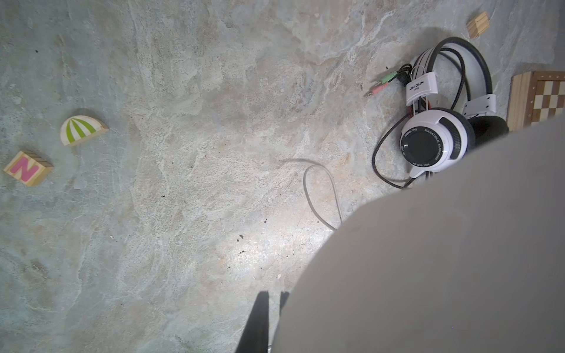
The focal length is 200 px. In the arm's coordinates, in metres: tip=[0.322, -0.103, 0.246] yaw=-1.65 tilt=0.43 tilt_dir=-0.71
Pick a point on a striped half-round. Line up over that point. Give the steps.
Striped half-round: pixel (81, 128)
Where the gripper would land: (232, 203)
Error right in the image: about -0.184 m
Error up in the image: about 0.104 m
Image right, in the arm's axes = (cos(yaw), sin(yaw)) = (cos(-1.65), sin(-1.65)) = (-0.079, -0.997)
Image up, in the arm's axes = (-sin(yaw), cos(yaw)) = (0.997, -0.079)
Move = error right * image right + error up * image up = -0.184 * (-0.079, -0.997) + 0.104 * (0.997, -0.079) = (0.118, 0.175) m
Goal = tip + move = (0.322, -0.103) + (0.118, 0.175) = (0.440, 0.072) m
Distance to move = sqrt(0.118^2 + 0.175^2) = 0.211 m
Lined up before the move (within 0.02 m)? 0.211 >= 0.02, so no
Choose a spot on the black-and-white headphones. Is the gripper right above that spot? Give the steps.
Black-and-white headphones: pixel (442, 133)
Where the gripper would land: (232, 203)
Error right in the image: about 0.309 m
Error up in the image: about 0.103 m
Image right, in the arm's axes = (cos(yaw), sin(yaw)) = (cos(-1.65), sin(-1.65)) = (-0.079, -0.997)
Image up, in the arm's axes = (-sin(yaw), cos(yaw)) = (0.997, -0.079)
Move = error right * image right + error up * image up = 0.309 * (-0.079, -0.997) + 0.103 * (0.997, -0.079) = (0.078, -0.316) m
Goal = tip + move = (0.322, -0.103) + (0.078, -0.316) = (0.400, -0.419) m
Distance to move = sqrt(0.078^2 + (-0.316)^2) = 0.325 m
Lined up (within 0.02 m)? 0.325 >= 0.02, so no
